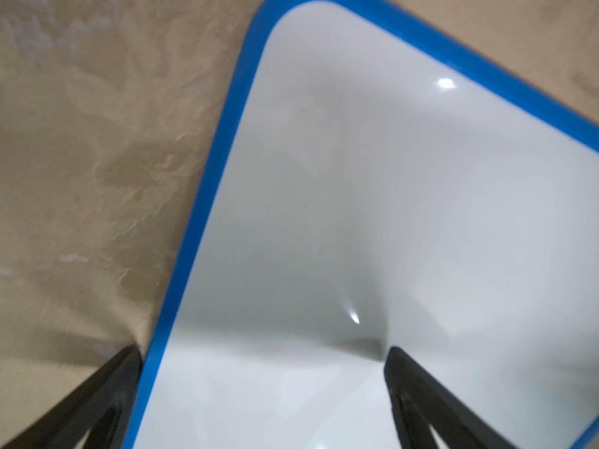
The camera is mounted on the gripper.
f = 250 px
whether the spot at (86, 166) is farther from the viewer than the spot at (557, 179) no
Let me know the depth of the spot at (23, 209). about 2.5 in
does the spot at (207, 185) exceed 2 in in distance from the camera yes
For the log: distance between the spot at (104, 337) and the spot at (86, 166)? about 2.1 in
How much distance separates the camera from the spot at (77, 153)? about 2.5 in
